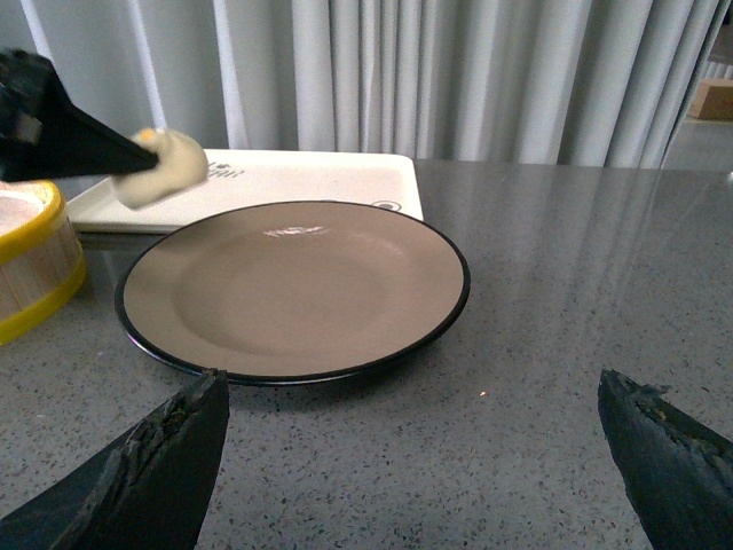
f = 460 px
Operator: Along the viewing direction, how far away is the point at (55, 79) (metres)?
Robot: Roughly 0.233 m.
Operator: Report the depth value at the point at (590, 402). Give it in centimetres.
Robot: Roughly 26.7 cm.
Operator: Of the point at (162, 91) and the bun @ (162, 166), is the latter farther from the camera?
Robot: No.
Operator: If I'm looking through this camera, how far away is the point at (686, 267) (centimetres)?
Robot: Roughly 41.5 cm.
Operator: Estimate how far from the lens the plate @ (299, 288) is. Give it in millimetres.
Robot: Roughly 350 mm.
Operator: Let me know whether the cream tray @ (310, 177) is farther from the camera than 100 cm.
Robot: No.
